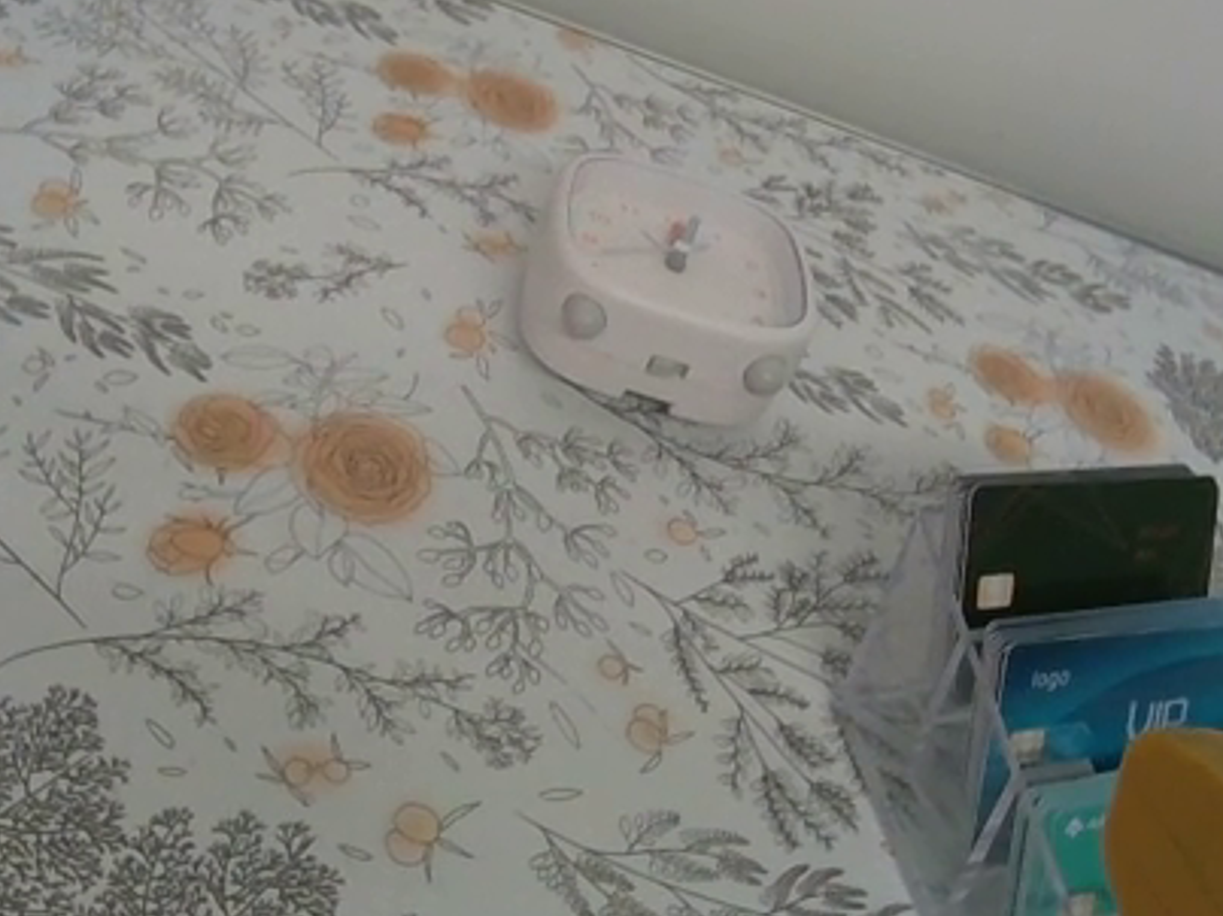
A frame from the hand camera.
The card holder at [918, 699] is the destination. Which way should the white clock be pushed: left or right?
Right
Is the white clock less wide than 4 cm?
No
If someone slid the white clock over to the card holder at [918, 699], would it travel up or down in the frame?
Down
